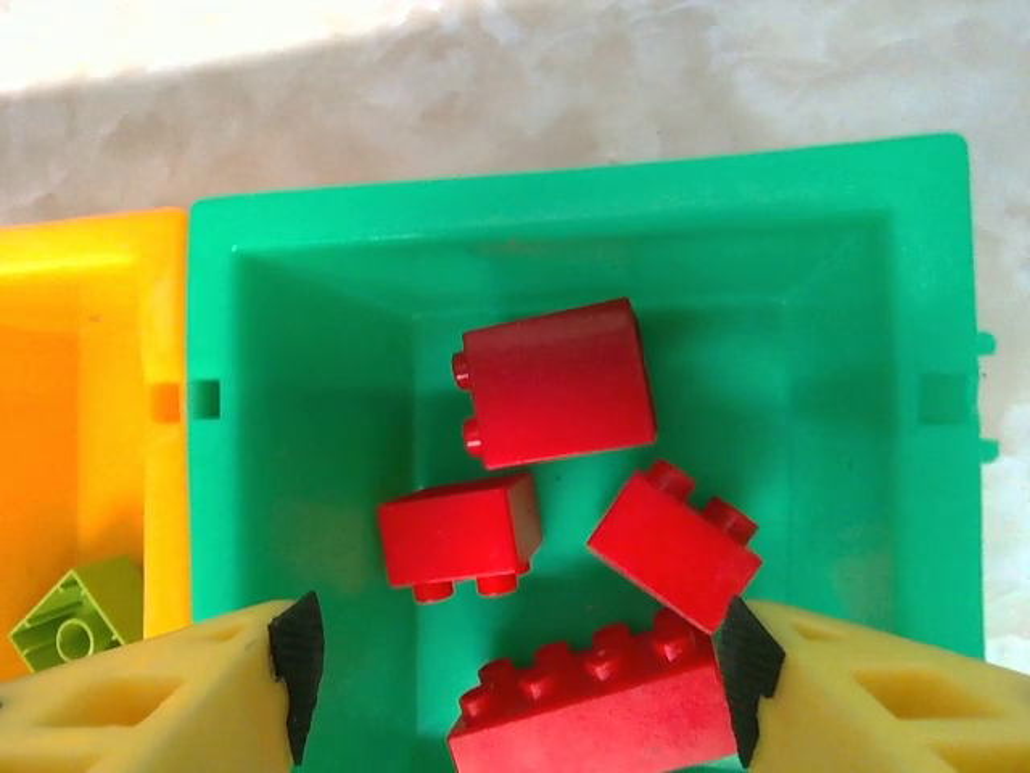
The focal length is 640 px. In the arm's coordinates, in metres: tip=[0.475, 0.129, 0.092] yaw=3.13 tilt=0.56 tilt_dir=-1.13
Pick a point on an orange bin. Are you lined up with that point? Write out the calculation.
Orange bin: at (90, 289)
Spot straight below the gripper: (594, 538)
Gap right in the image ≈ -0.096 m
Gap up in the image ≈ 0.060 m
Image right, in the arm's axes = (cos(yaw), sin(yaw)) = (cos(3.13), sin(3.13)) = (-1.000, 0.012)
Image up, in the arm's axes = (-sin(yaw), cos(yaw)) = (-0.012, -1.000)
Move = gap right × image right + gap up × image up = -0.096 × (-1.000, 0.012) + 0.060 × (-0.012, -1.000) = (0.095, -0.061) m
New position = tip + move = (0.475, 0.129) + (0.095, -0.061) = (0.570, 0.068) m
Distance to move = √(0.095² + (-0.061)²) = 0.113 m
Lined up (within 0.02 m)? 0.113 ≥ 0.02, so no
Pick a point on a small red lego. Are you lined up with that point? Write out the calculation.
Small red lego: at (473, 530)
Spot straight below the gripper: (594, 538)
Gap right in the image ≈ -0.022 m
Gap up in the image ≈ 0.007 m
Image right, in the arm's axes = (cos(yaw), sin(yaw)) = (cos(3.13), sin(3.13)) = (-1.000, 0.012)
Image up, in the arm's axes = (-sin(yaw), cos(yaw)) = (-0.012, -1.000)
Move = gap right × image right + gap up × image up = -0.022 × (-1.000, 0.012) + 0.007 × (-0.012, -1.000) = (0.022, -0.007) m
New position = tip + move = (0.475, 0.129) + (0.022, -0.007) = (0.497, 0.122) m
Distance to move = √(0.022² + (-0.007)²) = 0.023 m
Lined up (within 0.02 m)? 0.023 ≥ 0.02, so no
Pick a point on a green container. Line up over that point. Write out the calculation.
Green container: at (799, 281)
Spot straight below the gripper: (594, 538)
Gap right in the image ≈ 0.048 m
Gap up in the image ≈ 0.062 m
Image right, in the arm's axes = (cos(yaw), sin(yaw)) = (cos(3.13), sin(3.13)) = (-1.000, 0.012)
Image up, in the arm's axes = (-sin(yaw), cos(yaw)) = (-0.012, -1.000)
Move = gap right × image right + gap up × image up = 0.048 × (-1.000, 0.012) + 0.062 × (-0.012, -1.000) = (-0.049, -0.061) m
New position = tip + move = (0.475, 0.129) + (-0.049, -0.061) = (0.426, 0.068) m
Distance to move = √((-0.049)² + (-0.061)²) = 0.078 m
Lined up before the move (within 0.02 m)? 0.078 ≥ 0.02, so no
